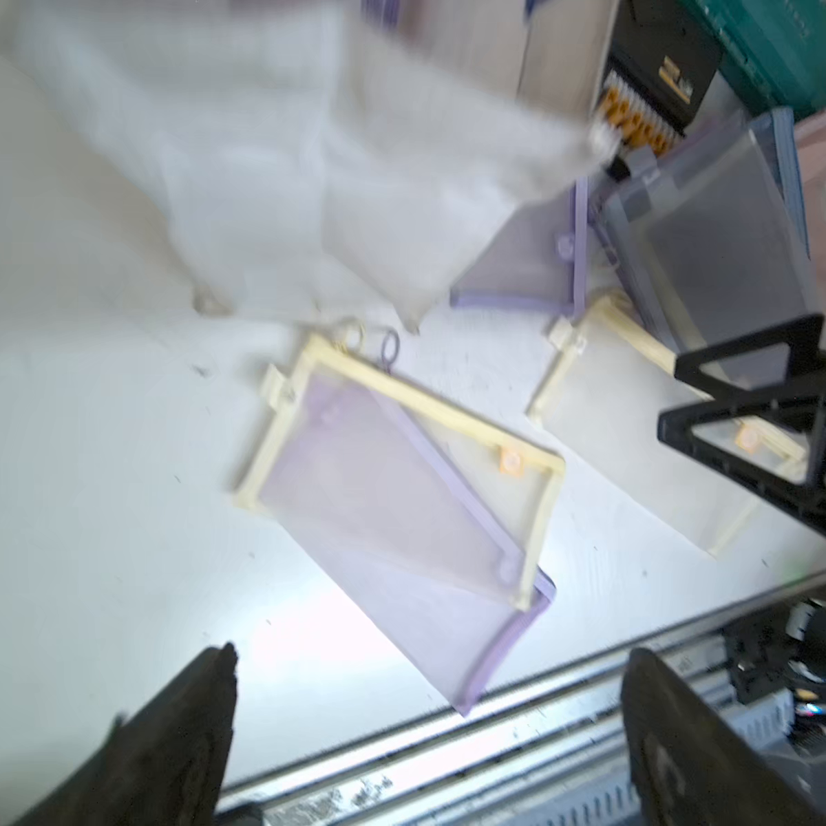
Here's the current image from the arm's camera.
What is the depth gap between the gripper fingertips and the cream-trimmed pencil pouch, along the approach direction only? approximately 22.6 cm
what sideways move puts the gripper in line with the cream-trimmed pencil pouch? 2.2 cm left
